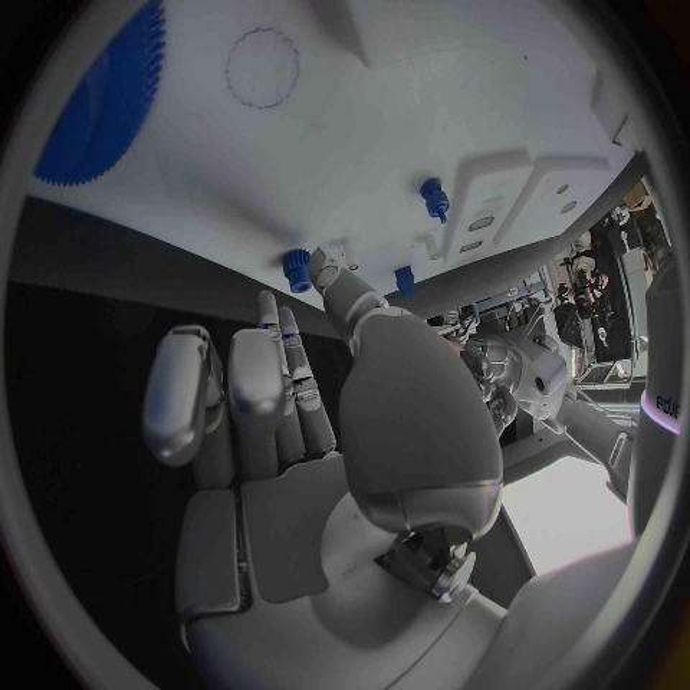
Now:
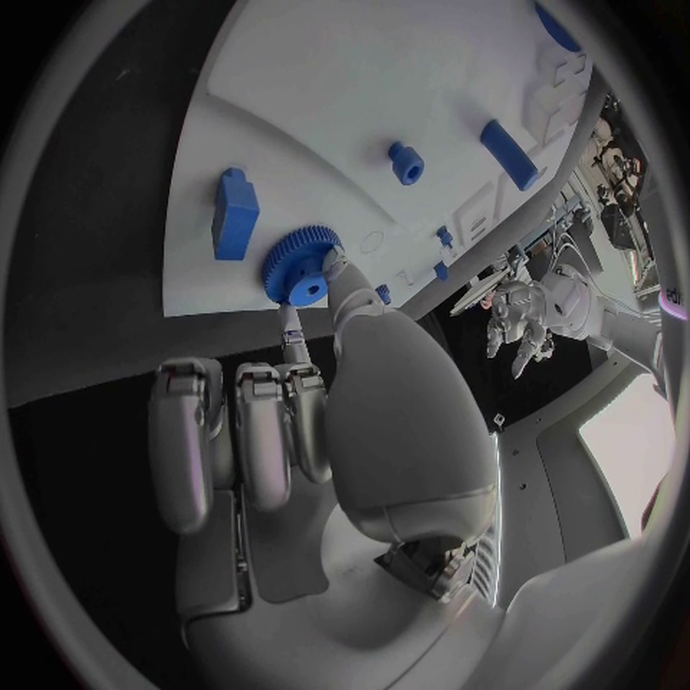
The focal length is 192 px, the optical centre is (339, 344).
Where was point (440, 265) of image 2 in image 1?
[406, 271]
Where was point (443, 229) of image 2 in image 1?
[436, 184]
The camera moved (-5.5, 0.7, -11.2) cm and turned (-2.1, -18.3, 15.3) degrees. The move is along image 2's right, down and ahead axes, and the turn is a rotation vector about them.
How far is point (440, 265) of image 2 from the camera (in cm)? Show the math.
Same point in image 1: (406, 271)
Lens distortion: too large to triangulate
Depth by eye ≈ 27.0 cm
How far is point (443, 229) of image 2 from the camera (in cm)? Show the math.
Same point in image 1: (436, 184)
Lens distortion: too large to triangulate
Depth by eye ≈ 18.0 cm
